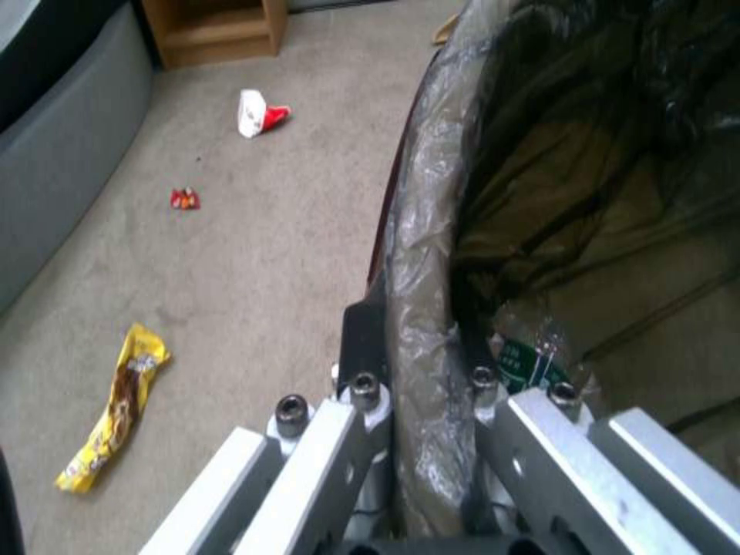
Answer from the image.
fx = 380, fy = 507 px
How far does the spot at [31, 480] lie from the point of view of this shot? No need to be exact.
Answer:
0.54 metres.
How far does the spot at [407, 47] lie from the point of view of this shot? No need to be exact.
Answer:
1.23 metres.
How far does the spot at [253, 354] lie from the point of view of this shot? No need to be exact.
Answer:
0.64 metres.
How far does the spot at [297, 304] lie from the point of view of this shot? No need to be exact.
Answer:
0.69 metres.
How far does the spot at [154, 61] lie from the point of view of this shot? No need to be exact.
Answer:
1.30 metres.
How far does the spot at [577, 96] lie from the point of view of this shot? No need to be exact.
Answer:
0.17 metres.
